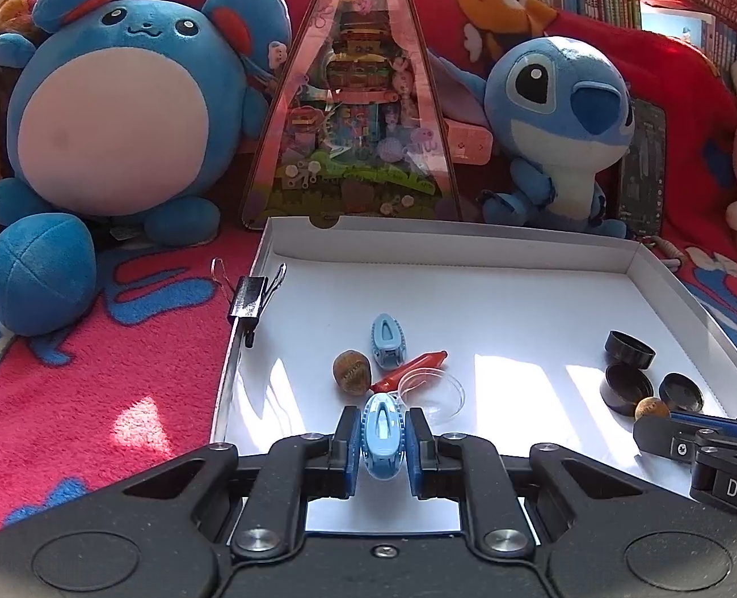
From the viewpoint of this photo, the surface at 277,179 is 32.3 centimeters away.
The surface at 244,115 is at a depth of 30.2 centimeters.
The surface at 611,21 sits 38.4 centimeters from the camera.
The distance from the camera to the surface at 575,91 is 27.3 centimeters.
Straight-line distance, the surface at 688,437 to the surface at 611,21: 50.7 centimeters.
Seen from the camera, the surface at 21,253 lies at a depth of 18.3 centimeters.
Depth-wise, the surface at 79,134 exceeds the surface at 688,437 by 7.9 centimeters.
